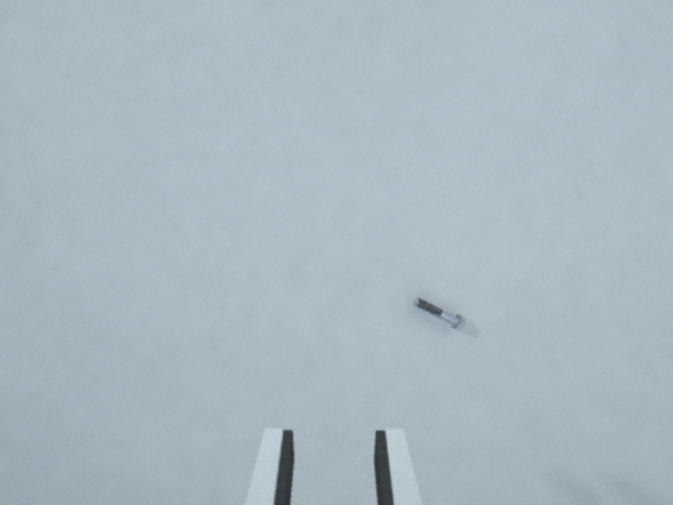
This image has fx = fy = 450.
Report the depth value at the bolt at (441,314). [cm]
19.0 centimetres
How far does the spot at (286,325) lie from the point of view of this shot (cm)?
19.7 centimetres
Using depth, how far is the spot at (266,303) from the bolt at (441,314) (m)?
0.075 metres
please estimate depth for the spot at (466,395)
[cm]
21.8 centimetres
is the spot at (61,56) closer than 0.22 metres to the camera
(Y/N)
Y
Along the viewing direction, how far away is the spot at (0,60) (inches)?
5.8 inches
